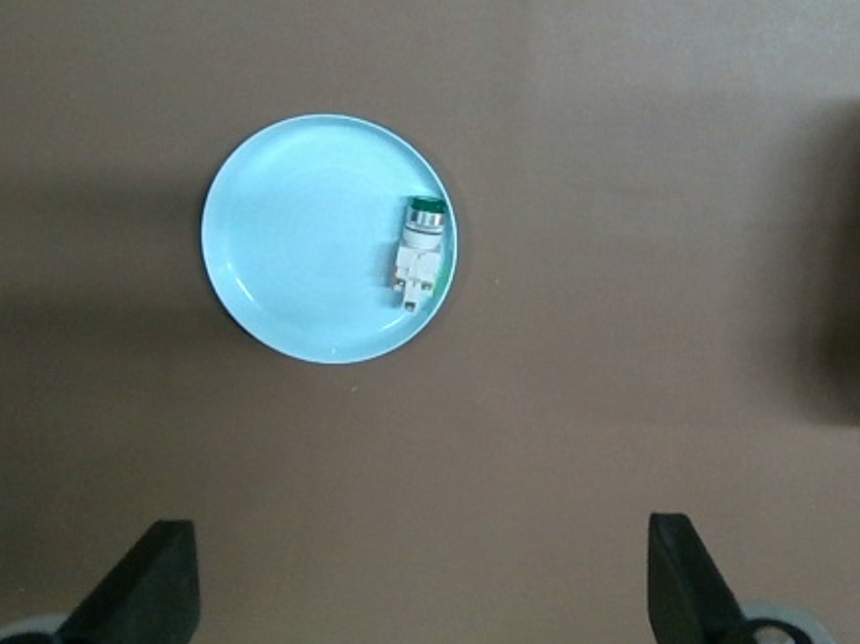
Give me the fingertip distance to the blue plate @ (307, 202). Round it. Answer in a sentence.

The gap between the jaw tips and the blue plate @ (307, 202) is about 43cm.

